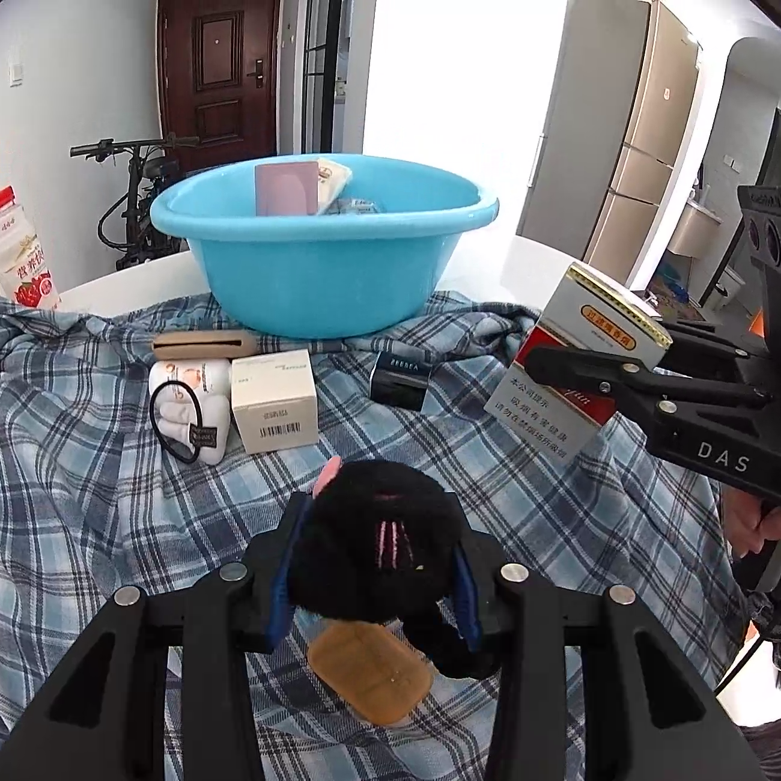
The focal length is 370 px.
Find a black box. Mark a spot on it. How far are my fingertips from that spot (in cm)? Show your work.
Where the fingertips would meet: at (374, 502), depth: about 13.1 cm
Black box: at (401, 378), depth: about 25.5 cm
Forward = object depth - fingertip depth = 25.5 - 13.1 = 12.4 cm
Right of the fingertips: about 1.8 cm
Down from the fingertips: about -5.5 cm
Total distance = sqrt(forward^2 + right^2 + down^2) = sqrt(12.4^2 + 1.8^2 + (-5.5)^2) = 13.7 cm
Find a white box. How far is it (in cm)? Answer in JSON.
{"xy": [273, 401], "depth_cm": 20.6}
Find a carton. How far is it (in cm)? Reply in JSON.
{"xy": [543, 413], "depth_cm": 16.7}
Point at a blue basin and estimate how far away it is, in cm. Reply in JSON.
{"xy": [316, 270], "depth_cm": 22.3}
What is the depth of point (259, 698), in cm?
13.6
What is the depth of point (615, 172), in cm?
109.3
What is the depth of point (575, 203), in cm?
137.3
